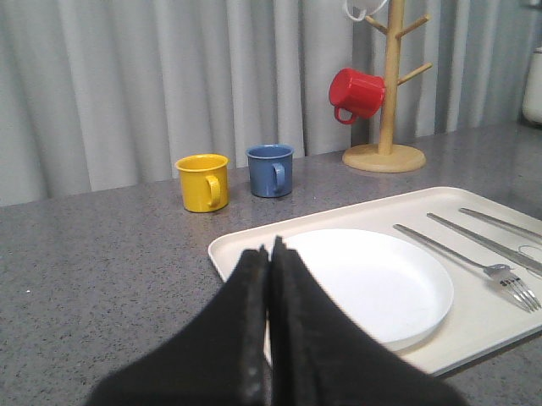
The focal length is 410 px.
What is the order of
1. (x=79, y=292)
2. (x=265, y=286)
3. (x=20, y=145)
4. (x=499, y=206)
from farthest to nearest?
(x=20, y=145) > (x=499, y=206) > (x=79, y=292) > (x=265, y=286)

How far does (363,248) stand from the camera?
1.528ft

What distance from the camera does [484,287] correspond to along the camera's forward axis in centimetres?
40.2

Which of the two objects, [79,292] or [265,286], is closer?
[265,286]

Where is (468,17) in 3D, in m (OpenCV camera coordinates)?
(0.420, -0.357, 0.894)

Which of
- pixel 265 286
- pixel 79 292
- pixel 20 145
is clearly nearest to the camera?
pixel 265 286

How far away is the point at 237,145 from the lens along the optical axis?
0.787m

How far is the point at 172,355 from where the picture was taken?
0.216 ft

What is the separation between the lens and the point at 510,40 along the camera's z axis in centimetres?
95.8

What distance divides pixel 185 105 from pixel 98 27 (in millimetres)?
176

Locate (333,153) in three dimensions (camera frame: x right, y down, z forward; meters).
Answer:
(0.128, -0.064, 0.865)

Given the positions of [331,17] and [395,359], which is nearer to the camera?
[395,359]

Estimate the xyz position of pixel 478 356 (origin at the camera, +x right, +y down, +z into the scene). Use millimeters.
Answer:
(156, 131, 318)

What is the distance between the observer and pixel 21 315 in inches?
15.70

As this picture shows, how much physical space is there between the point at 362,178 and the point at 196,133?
1.004ft

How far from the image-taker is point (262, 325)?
83 mm

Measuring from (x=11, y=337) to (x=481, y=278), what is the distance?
443 millimetres

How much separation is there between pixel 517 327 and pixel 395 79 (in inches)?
19.38

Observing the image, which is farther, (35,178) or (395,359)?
(35,178)

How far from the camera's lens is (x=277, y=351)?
0.094 metres

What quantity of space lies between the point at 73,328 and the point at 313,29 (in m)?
0.637

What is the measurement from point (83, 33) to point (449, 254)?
593 millimetres

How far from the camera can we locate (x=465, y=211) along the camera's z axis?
566 mm
